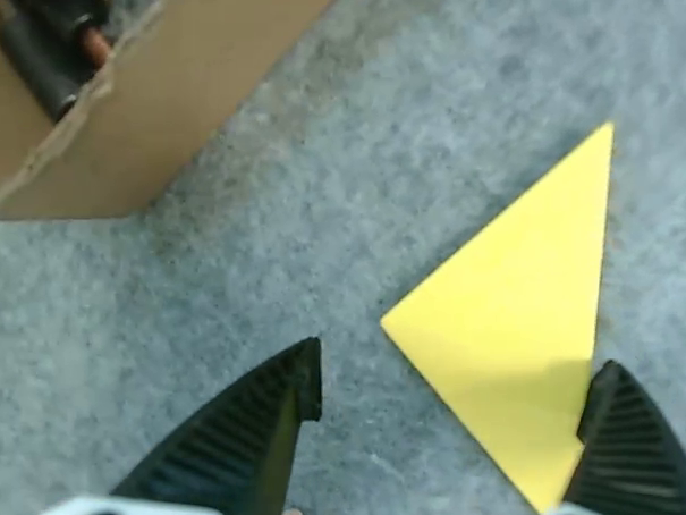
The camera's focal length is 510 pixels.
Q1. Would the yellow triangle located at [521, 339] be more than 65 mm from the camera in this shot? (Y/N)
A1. Y

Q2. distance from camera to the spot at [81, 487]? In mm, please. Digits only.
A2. 183

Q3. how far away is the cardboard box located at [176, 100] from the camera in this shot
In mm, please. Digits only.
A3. 127

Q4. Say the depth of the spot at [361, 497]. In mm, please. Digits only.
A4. 145

